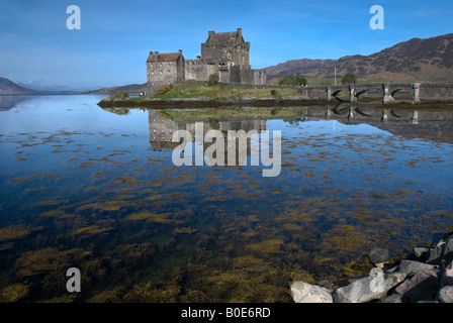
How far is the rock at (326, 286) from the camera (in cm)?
650.8
